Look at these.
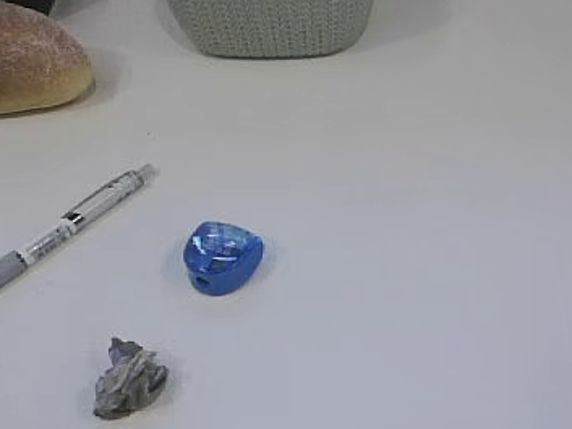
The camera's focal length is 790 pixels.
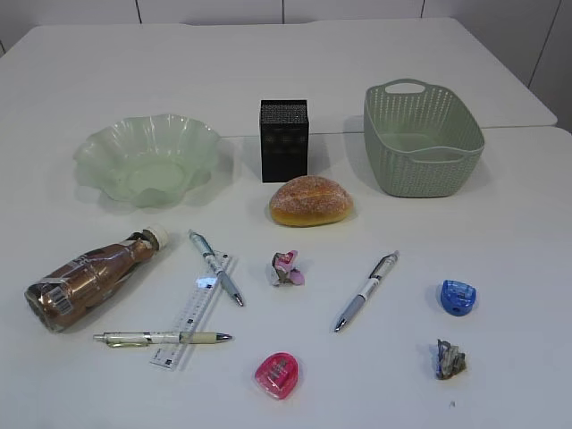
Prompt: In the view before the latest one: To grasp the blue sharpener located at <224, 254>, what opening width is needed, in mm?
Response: Around 42 mm across.

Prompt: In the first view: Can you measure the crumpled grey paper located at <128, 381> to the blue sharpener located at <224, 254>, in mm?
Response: Around 84 mm, point to point.

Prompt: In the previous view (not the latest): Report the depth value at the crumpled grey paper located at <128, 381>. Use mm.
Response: 371 mm, roughly.

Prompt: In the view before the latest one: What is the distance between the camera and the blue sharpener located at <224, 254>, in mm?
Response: Roughly 414 mm from the viewpoint.

